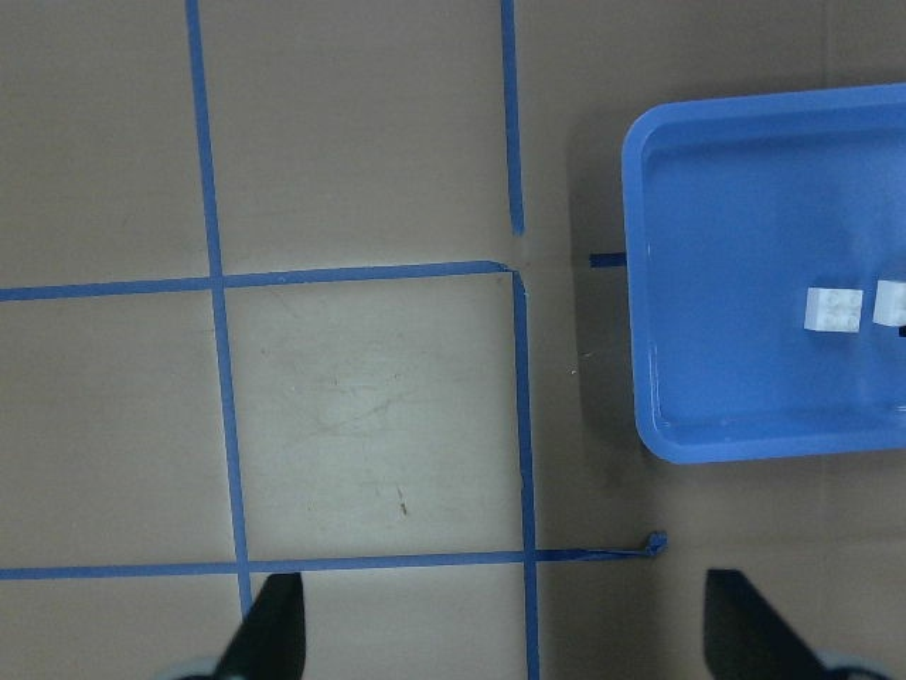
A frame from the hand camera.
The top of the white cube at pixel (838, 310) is 2.2 centimeters above the table.
